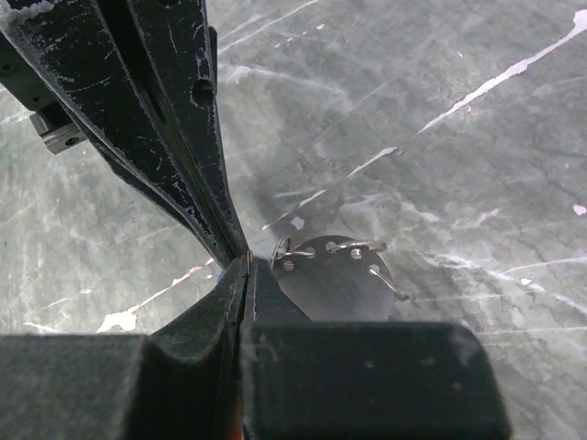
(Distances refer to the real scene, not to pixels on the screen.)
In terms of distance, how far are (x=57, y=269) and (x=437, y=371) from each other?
0.317 meters

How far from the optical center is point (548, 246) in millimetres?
165

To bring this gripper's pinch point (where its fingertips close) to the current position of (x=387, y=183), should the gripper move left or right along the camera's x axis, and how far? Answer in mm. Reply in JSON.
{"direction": "right", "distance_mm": 62}

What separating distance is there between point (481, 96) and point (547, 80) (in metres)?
0.026

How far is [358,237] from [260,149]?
0.275 feet

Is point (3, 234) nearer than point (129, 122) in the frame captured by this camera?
No

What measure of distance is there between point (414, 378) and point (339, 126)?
0.201 m

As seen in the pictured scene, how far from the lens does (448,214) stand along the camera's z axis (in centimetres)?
18.5

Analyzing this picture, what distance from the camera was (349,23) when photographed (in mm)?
241

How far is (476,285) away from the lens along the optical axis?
0.562 ft

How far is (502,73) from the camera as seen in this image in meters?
0.194

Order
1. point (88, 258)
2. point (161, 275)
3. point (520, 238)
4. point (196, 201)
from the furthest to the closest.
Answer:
point (88, 258) > point (161, 275) > point (520, 238) > point (196, 201)

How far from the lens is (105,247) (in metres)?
0.270

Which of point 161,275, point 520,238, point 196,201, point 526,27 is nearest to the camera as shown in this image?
point 196,201

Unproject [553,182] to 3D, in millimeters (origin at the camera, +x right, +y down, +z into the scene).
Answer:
(108, -15, 171)

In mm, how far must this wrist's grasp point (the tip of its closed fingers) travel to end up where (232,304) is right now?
52

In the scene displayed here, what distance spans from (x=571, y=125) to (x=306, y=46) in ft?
0.489

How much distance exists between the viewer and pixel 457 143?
0.632 feet

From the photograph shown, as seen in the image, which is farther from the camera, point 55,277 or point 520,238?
point 55,277

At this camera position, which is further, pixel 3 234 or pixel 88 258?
pixel 3 234

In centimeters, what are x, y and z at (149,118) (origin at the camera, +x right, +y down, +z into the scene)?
(-4.4, -3.1, 12.0)

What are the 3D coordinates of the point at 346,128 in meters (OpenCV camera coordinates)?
(0.028, -0.050, 0.219)

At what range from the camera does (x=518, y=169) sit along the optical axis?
0.585ft

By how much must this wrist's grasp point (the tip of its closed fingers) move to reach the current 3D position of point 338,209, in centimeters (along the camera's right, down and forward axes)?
(3.9, -2.3, 5.9)

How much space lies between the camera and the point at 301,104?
23.7 cm

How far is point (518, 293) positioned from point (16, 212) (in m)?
0.375

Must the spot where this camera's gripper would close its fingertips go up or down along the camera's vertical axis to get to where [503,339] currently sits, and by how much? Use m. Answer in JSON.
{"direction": "down", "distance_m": 0.029}
